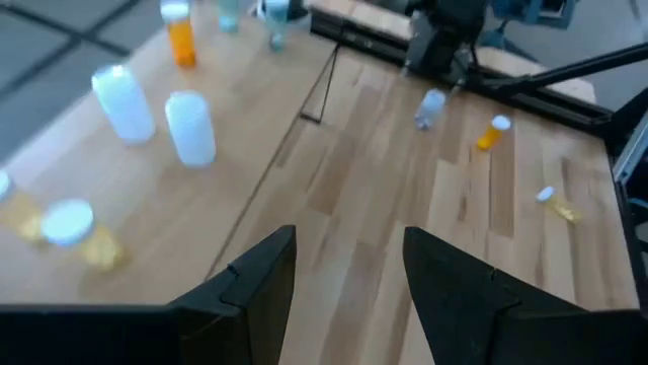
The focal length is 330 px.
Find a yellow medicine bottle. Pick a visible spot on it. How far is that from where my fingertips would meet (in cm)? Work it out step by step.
Where the fingertips would meet: pixel (356, 242), depth ≈ 11.0 cm
Yellow medicine bottle: pixel (71, 229), depth ≈ 18.8 cm
Forward = object depth - fingertip depth = 18.8 - 11.0 = 7.8 cm
Right of the fingertips ≈ -15.8 cm
Down from the fingertips ≈ 0.7 cm
Total distance = √(forward² + right² + down²) = √(7.8² + (-15.8)² + 0.7²) = 17.6 cm
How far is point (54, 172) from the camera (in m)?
0.270
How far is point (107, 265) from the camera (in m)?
0.232
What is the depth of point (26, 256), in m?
0.233
